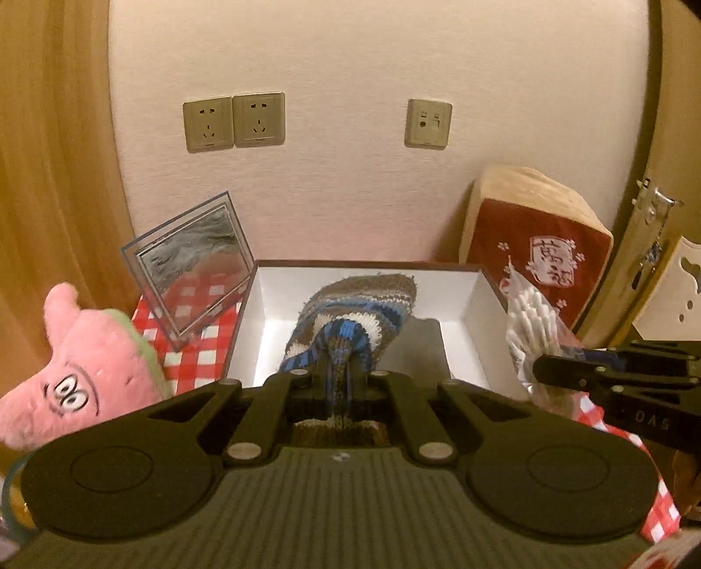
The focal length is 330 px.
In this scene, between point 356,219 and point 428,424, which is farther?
point 356,219

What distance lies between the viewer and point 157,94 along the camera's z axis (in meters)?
0.411

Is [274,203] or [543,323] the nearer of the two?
[543,323]

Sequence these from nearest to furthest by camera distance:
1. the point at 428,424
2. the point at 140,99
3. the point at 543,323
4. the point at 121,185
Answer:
the point at 428,424, the point at 543,323, the point at 140,99, the point at 121,185

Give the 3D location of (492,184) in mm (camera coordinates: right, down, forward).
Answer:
(238, -147, 457)

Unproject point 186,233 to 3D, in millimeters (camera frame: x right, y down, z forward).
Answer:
(-231, -68, 449)

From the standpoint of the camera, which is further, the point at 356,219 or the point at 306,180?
the point at 356,219

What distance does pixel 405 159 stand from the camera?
1.828 ft

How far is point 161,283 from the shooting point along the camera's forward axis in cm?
41.3

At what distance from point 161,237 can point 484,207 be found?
0.461m

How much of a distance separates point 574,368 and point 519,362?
0.129 ft

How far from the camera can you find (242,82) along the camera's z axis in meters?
0.435

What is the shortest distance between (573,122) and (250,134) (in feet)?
2.271

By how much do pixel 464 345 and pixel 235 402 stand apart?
1.519ft

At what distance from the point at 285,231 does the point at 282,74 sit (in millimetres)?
287

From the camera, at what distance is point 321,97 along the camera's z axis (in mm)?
473

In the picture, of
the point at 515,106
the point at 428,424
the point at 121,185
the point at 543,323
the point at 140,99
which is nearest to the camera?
the point at 428,424

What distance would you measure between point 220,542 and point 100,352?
1.050 ft

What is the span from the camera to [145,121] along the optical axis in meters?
0.431

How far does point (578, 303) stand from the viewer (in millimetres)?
427

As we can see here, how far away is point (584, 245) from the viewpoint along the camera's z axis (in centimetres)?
38.1

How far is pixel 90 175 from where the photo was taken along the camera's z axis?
362 mm

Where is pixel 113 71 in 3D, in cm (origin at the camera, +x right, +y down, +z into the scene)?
(-37.9, -34.6, 36.1)
